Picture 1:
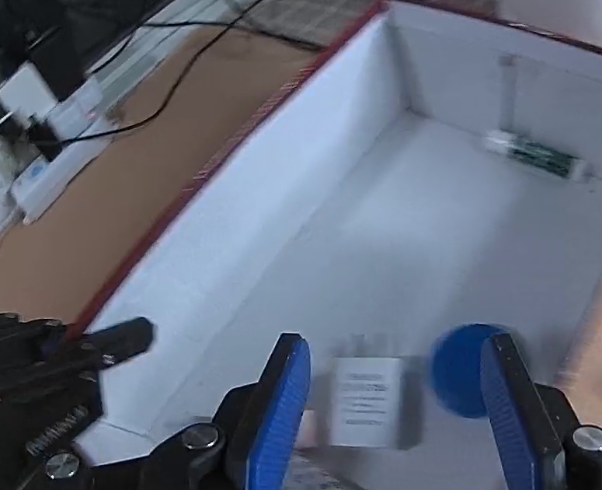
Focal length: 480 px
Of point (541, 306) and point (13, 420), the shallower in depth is point (13, 420).
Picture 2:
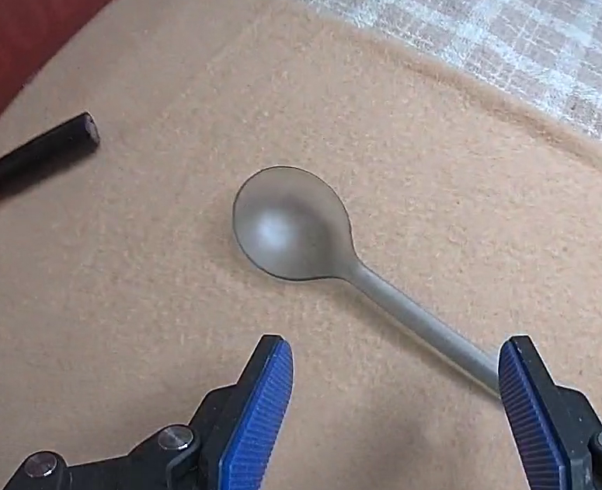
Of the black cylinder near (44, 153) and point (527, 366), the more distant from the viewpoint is the black cylinder near (44, 153).
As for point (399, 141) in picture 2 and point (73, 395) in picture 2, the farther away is point (399, 141) in picture 2.
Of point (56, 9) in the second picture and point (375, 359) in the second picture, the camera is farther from point (56, 9) in the second picture.
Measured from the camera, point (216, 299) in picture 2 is 164 millimeters away.
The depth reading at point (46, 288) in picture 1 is 381 millimeters.
